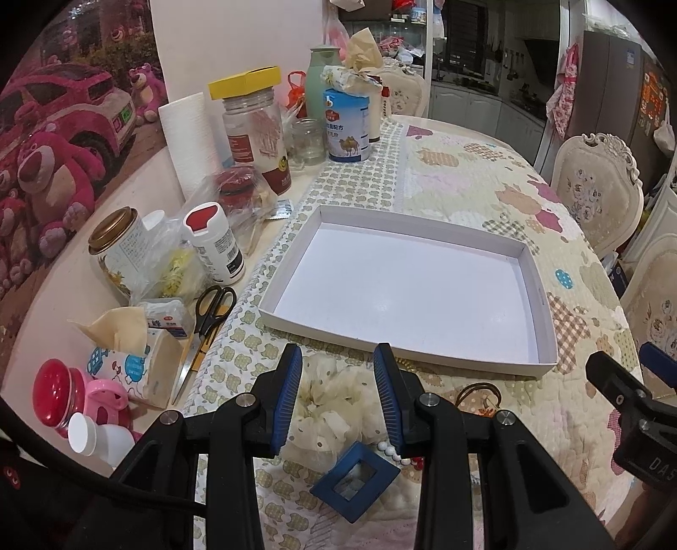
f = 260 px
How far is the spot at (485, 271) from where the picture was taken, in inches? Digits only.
13.0
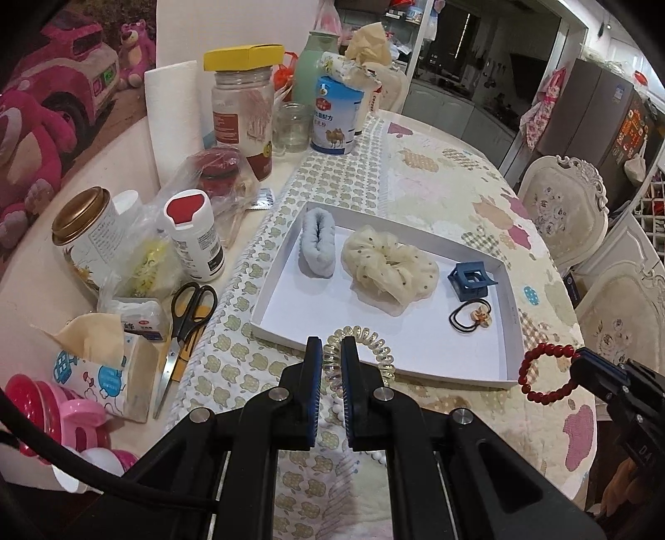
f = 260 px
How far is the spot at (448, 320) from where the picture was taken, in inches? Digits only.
12.1
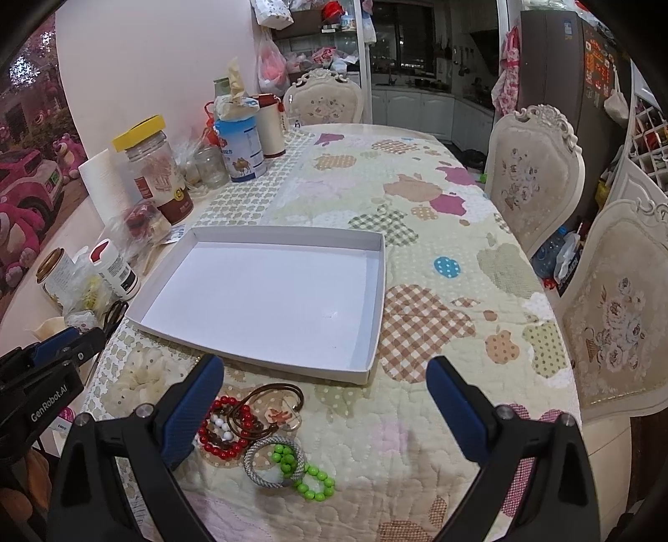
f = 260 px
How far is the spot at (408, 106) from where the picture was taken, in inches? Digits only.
96.6
